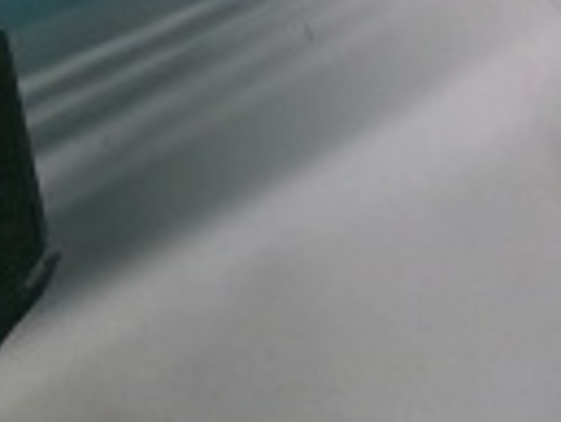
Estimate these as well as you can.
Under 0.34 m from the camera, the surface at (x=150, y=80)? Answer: Yes
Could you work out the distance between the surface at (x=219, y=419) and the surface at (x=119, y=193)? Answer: About 0.036 m apart.
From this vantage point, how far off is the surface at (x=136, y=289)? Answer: Depth: 0.139 m.
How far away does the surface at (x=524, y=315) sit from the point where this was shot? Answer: Looks like 0.141 m.
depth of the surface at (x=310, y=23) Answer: About 0.157 m.
